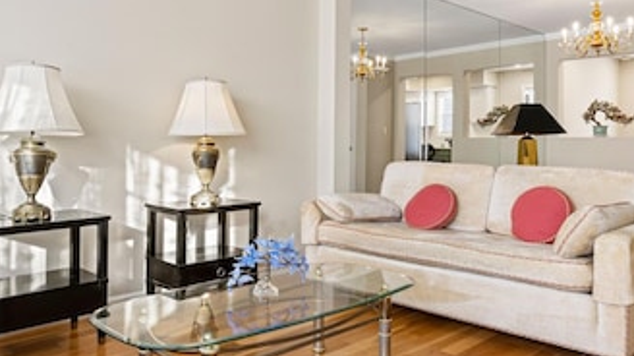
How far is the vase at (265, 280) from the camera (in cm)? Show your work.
Endpoints: (259, 261), (272, 299)
Real size ≈ 16.2 cm
Apparent size = √((272 - 259)² + (299 - 261)²) = 40 px
Focal length ≈ 610 px
Depth = focal length × real size / apparent size = 610 × 16.2 / 40 = 247.1 cm
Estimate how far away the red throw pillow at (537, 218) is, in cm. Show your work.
Endpoints: (510, 212), (573, 212)
Real size ≈ 33.4 cm
Apparent size = 573 - 510 = 63 px
Depth = focal length × real size / apparent size = 610 × 33.4 / 63 = 323.4 cm
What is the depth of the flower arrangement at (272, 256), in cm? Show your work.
Endpoints: (227, 275), (305, 259)
Real size ≈ 31.7 cm
Apparent size = √((305 - 227)² + (275 - 259)²) = 80 px
Depth = focal length × real size / apparent size = 610 × 31.7 / 80 = 241.7 cm
